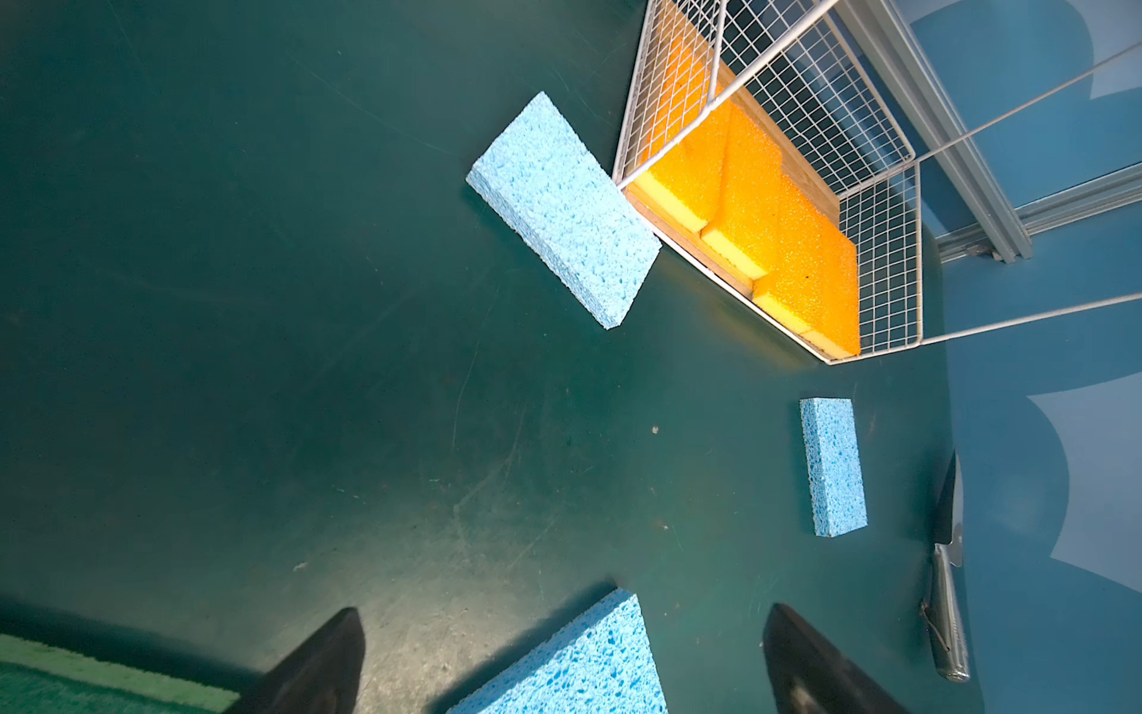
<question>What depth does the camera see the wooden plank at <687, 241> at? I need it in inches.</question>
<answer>11.5 in</answer>
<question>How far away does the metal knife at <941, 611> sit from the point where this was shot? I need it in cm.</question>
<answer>45.6 cm</answer>
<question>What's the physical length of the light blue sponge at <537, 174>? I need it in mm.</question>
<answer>115 mm</answer>
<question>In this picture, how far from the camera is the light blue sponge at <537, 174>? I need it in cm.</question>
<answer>22.6 cm</answer>
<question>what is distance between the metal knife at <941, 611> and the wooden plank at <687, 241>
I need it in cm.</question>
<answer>50.9 cm</answer>
